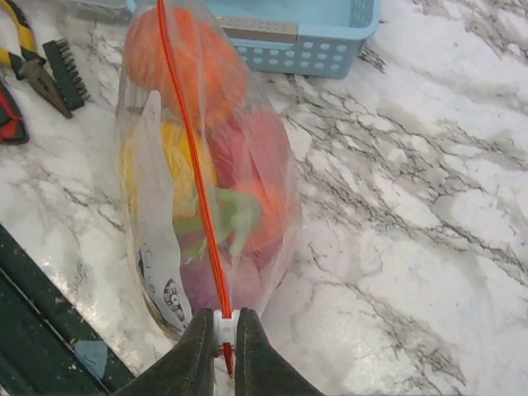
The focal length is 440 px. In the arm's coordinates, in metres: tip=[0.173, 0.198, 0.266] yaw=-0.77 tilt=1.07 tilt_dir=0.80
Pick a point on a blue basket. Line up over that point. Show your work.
Blue basket: at (309, 32)
Spot straight below the gripper: (242, 337)
Error right in the picture ≈ 0.057 m
Error up in the picture ≈ 0.240 m
Picture right, in the arm's axes = (cos(yaw), sin(yaw)) = (cos(-0.77), sin(-0.77)) = (0.718, -0.696)
Picture up, in the arm's axes = (-sin(yaw), cos(yaw)) = (0.696, 0.718)
Move = error right × picture right + error up × picture up = 0.057 × (0.718, -0.696) + 0.240 × (0.696, 0.718) = (0.208, 0.133) m
Target = tip + move = (0.173, 0.198) + (0.208, 0.133) = (0.381, 0.331) m
Length of the move = √(0.208² + 0.133²) = 0.247 m
Lined up before moving (within 0.02 m)? 0.247 ≥ 0.02, so no
